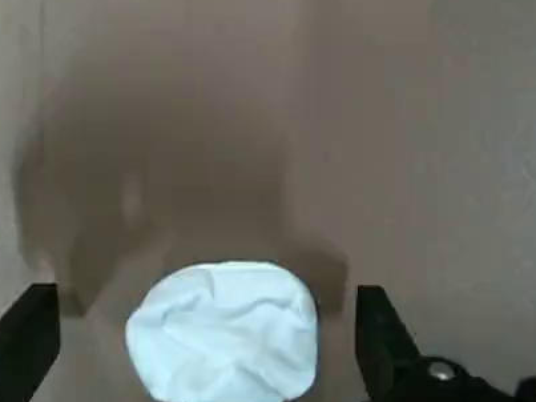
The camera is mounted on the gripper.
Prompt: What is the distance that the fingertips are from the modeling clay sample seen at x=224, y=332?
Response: 1 in.

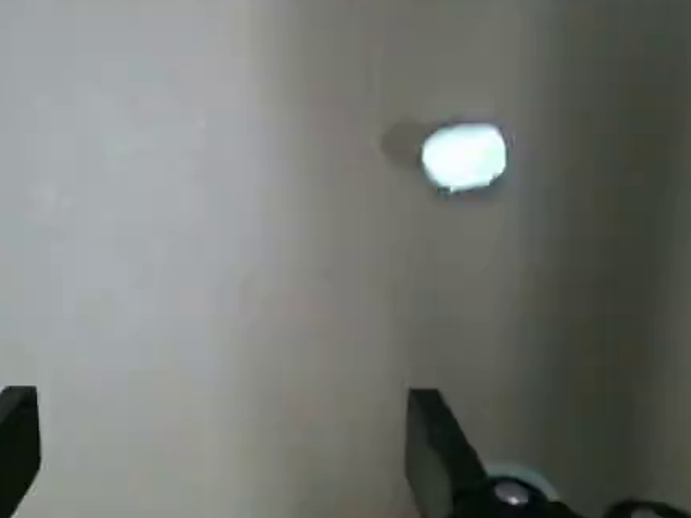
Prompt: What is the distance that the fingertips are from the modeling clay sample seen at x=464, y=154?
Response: 11 in.

